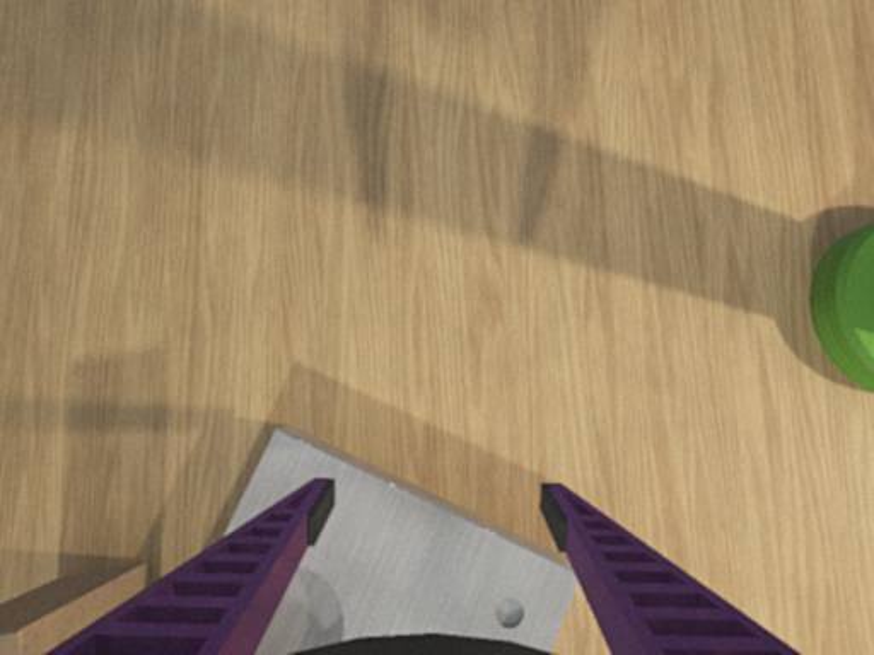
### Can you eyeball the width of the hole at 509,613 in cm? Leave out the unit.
1.2

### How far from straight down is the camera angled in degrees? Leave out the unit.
8

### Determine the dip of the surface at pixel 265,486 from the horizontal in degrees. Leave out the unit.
0

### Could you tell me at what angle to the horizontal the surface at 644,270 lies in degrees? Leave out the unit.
0

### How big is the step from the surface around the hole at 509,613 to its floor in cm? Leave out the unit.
0.4

